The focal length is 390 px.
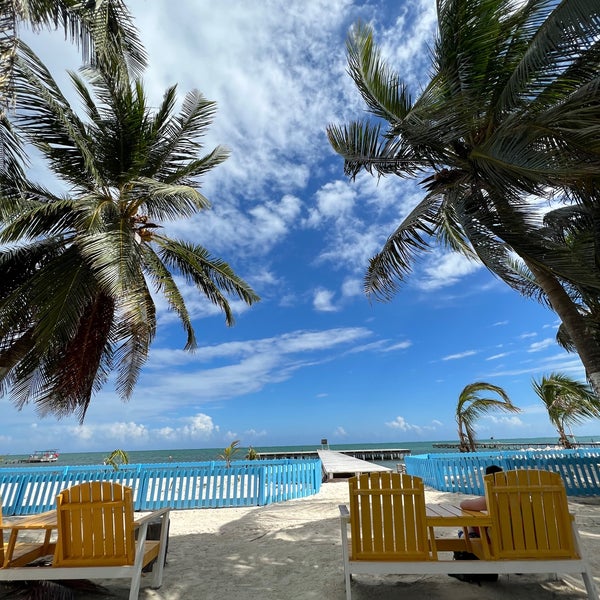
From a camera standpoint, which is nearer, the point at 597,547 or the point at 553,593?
the point at 553,593

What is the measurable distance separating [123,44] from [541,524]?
8.47m

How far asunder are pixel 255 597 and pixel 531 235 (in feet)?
18.8

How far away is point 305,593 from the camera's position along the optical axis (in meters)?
3.71

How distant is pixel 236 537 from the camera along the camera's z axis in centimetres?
626

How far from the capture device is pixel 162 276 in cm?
867

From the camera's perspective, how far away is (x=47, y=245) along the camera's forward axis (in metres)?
7.50

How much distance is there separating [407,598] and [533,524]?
50.5 inches

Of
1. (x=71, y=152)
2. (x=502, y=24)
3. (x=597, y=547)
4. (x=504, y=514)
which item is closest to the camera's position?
(x=504, y=514)

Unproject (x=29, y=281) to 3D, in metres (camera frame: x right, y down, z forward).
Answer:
(-4.72, -0.32, 6.84)

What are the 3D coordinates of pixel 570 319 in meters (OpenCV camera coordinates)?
(4.06, 0.29, 5.88)

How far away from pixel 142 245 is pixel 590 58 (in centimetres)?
821

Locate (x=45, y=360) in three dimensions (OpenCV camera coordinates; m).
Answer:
(-5.04, 1.20, 7.75)

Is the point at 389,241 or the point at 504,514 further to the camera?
the point at 389,241

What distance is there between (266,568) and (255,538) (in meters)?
1.67

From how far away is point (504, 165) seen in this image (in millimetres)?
5109

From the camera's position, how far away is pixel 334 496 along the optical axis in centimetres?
1046

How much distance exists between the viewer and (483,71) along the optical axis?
582cm

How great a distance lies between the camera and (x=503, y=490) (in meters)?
3.29

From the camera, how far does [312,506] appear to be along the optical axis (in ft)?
28.7

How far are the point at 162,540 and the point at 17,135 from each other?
21.9 feet

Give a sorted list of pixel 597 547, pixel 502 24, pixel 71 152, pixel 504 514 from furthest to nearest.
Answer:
1. pixel 71 152
2. pixel 502 24
3. pixel 597 547
4. pixel 504 514
